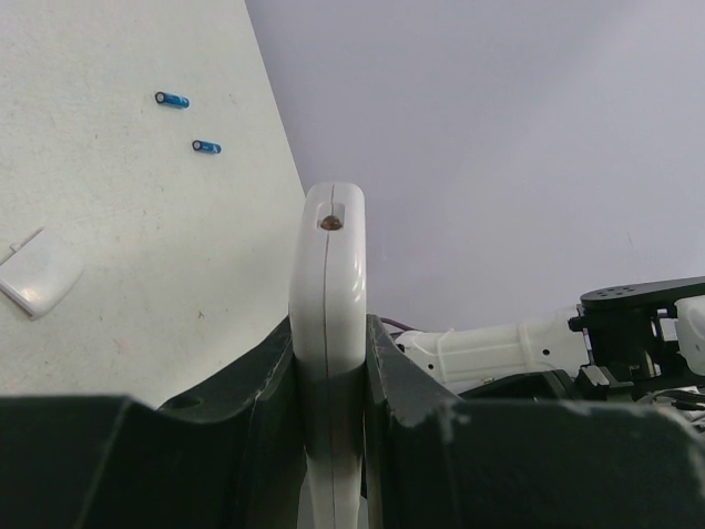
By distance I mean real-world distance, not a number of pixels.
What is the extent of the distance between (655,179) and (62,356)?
83.8 centimetres

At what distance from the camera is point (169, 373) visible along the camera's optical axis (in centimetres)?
33.3

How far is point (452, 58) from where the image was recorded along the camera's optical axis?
70.7 centimetres

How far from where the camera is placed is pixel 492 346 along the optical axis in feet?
1.492

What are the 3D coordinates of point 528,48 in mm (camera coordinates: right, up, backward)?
(277, 340, -685)

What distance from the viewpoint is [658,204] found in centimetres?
72.6

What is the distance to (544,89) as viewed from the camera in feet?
2.295

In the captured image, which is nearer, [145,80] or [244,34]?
[145,80]

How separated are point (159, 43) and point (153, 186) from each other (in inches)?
6.52

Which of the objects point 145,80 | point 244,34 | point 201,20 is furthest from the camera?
point 244,34

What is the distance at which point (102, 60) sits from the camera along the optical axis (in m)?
0.342

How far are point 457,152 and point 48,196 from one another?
0.624 meters

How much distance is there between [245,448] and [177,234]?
349 millimetres

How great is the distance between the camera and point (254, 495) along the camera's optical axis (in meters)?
0.068

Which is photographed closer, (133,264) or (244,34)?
(133,264)

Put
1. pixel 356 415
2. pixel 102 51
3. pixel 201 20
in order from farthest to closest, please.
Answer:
pixel 201 20
pixel 102 51
pixel 356 415

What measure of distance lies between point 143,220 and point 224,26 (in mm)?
390

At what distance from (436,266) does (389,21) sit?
42.2cm

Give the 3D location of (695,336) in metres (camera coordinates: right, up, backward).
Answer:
(0.284, -0.060, -0.357)

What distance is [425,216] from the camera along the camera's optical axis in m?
0.788

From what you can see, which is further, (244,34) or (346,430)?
(244,34)

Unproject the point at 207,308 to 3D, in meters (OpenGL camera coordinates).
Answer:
(-0.135, -0.041, -0.404)

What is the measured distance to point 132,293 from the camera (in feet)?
1.036
